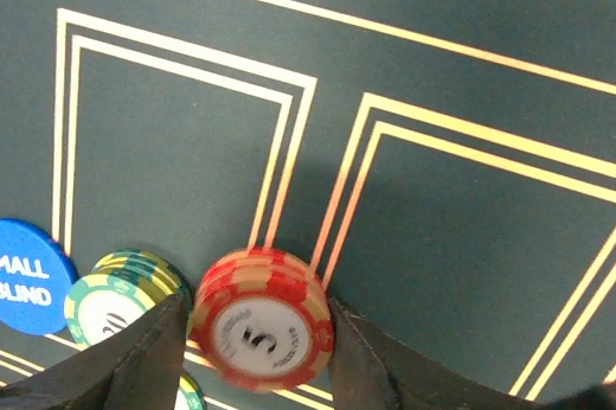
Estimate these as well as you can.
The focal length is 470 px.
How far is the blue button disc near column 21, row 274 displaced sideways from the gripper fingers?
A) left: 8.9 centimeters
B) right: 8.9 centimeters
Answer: A
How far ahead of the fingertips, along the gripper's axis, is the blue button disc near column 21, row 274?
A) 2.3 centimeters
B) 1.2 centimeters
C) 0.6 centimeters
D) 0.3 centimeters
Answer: A
